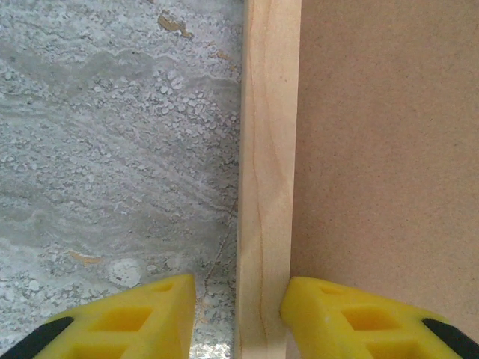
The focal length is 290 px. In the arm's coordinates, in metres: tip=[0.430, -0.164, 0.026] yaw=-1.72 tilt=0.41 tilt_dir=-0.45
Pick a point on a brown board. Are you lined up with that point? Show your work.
Brown board: pixel (386, 207)
Where the gripper would land: (247, 290)
Gap right in the image ≈ 0.049 m
Gap up in the image ≈ 0.025 m
Image right, in the arm's axes = (cos(yaw), sin(yaw)) = (cos(-1.72), sin(-1.72)) = (-0.149, -0.989)
Image up, in the arm's axes = (-sin(yaw), cos(yaw)) = (0.989, -0.149)
Move = gap right × image right + gap up × image up = 0.049 × (-0.149, -0.989) + 0.025 × (0.989, -0.149) = (0.017, -0.052) m
Goal = tip + move = (0.430, -0.164) + (0.017, -0.052) = (0.447, -0.216) m
Length of the move = √(0.017² + (-0.052)²) = 0.055 m
Lined up (within 0.02 m)? 0.055 ≥ 0.02, so no
